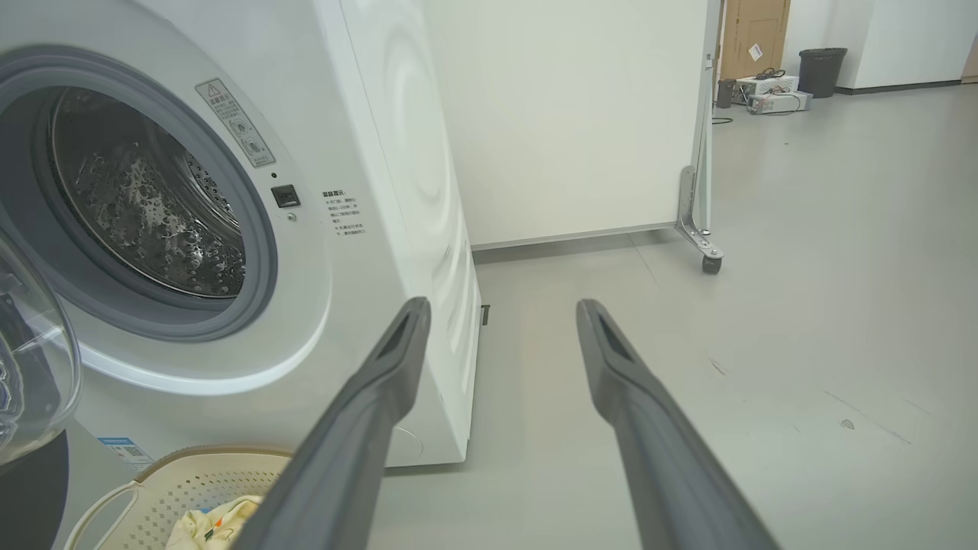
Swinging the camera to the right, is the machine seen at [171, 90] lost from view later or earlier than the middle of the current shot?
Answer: Earlier
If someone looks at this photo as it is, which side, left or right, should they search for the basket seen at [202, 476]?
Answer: Left
